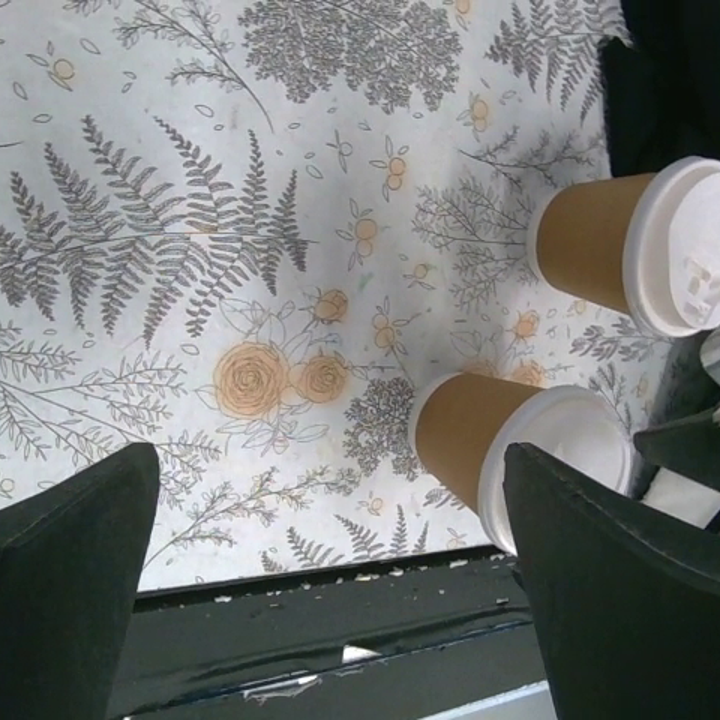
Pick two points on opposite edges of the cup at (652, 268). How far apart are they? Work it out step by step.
Physical span: about 8.5 cm
Edge pixels: (630, 176), (669, 336)
Span in pixels = sqrt((669 - 630)^2 + (336 - 176)^2) = 165 px
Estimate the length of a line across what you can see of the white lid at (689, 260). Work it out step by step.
Physical span: about 8.8 cm
Edge pixels: (677, 337), (707, 159)
Span in pixels = sqrt((707 - 677)^2 + (337 - 159)^2) = 181 px
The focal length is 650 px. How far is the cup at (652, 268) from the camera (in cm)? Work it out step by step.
Depth = focal length * physical span / span in pixels = 650 * 8.5 / 165 = 33.5 cm
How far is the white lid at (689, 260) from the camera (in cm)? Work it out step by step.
Depth = focal length * physical span / span in pixels = 650 * 8.8 / 181 = 31.6 cm
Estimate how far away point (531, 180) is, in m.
0.383
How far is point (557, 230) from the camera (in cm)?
36.6
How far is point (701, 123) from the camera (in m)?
0.379
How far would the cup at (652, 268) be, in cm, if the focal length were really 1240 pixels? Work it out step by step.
Depth = focal length * physical span / span in pixels = 1240 * 8.5 / 165 = 63.9 cm
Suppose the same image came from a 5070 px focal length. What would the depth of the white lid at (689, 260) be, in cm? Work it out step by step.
Depth = focal length * physical span / span in pixels = 5070 * 8.8 / 181 = 246.5 cm
